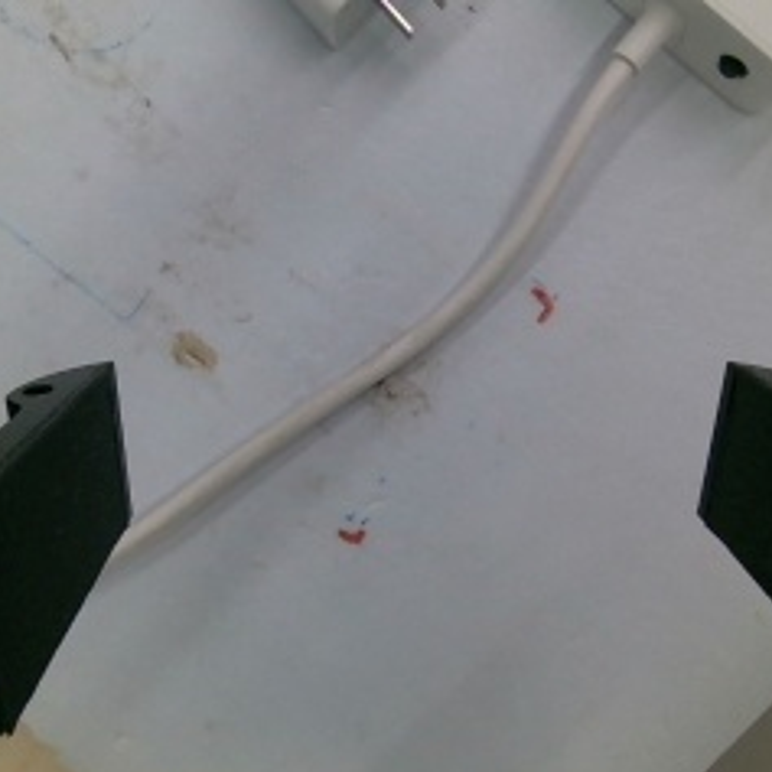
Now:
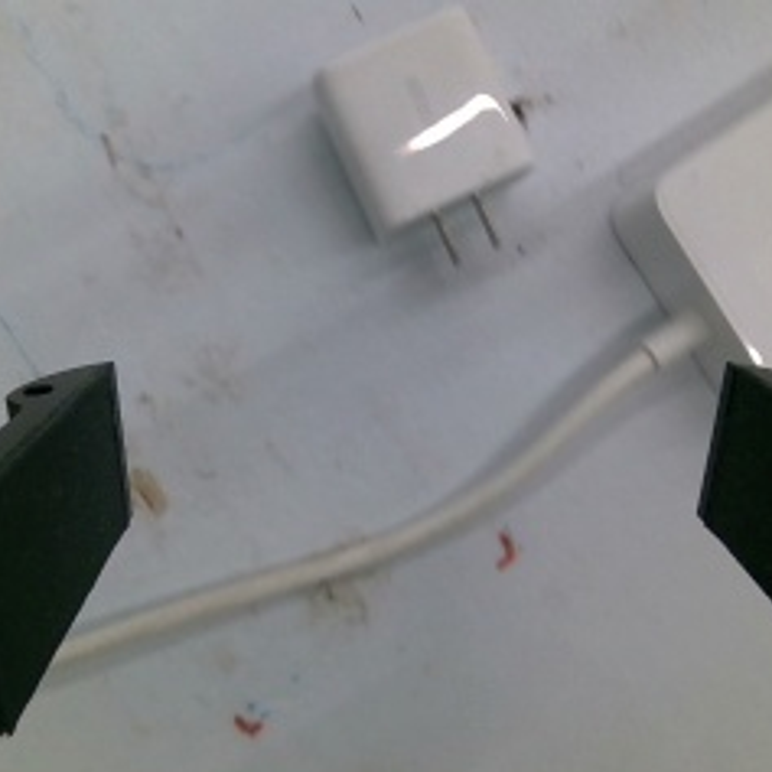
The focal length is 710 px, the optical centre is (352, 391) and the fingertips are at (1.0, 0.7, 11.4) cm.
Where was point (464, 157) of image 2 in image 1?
out of view
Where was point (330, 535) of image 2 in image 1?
[373, 339]
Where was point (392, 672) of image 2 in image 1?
[468, 449]
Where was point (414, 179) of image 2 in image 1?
out of view
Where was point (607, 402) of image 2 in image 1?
[593, 123]
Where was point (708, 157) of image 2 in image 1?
out of view
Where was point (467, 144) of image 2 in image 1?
out of view
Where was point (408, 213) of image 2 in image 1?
[342, 1]
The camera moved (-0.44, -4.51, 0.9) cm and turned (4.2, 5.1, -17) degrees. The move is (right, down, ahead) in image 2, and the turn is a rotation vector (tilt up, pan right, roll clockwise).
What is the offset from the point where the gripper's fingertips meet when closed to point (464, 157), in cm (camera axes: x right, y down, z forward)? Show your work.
Match in image 1: out of view, so can't triangulate
Estimated depth ≈ 19.0 cm
Right of the camera = (x - centre x) · depth / focal length = (464 - 352) · 19.0 / 710 = 3.0 cm
Down from the camera = (y - centre y) · depth / focal length = (157 - 391) · 19.0 / 710 = -6.3 cm
Offset = (right, down, depth) - fingertips = (3.0, -6.3, 19.0) - (1.0, 0.7, 11.4) = (2.0, -7.0, 7.6) cm
If I closed now, would that point be between the fingertips? no
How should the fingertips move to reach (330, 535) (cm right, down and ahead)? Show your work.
Match in image 1: (373, 339)
Lens distortion: small
With the camera's turn undone = (373, 339) rotated by (-4.2, -5.1, 17) degrees = (317, 389)
Disparity in y = 389 - 535 = -146 px
Pixels from centre = 389 - 391 = -2 px
Depth = (focal length · move down - pixels from centre · move ahead) / disparity = (710 · (-4.51) - (-2) · 0.9) / (-146) = (-3202.1 - (-1.8)) / (-146) = -3200.3 / (-146) = 21.9 cm
Right of the camera = (x - centre x) · depth / focal length = (330 - 352) · 21.9 / 710 = -0.7 cm
Down from the camera = (y - centre y) · depth / focal length = (535 - 391) · 21.9 / 710 = 4.4 cm
Offset = (right, down, depth) - fingertips = (-0.7, 4.4, 21.9) - (1.0, 0.7, 11.4) = (-1.7, 3.7, 10.5) cm
If I closed now, would that point be between the fingertips? no
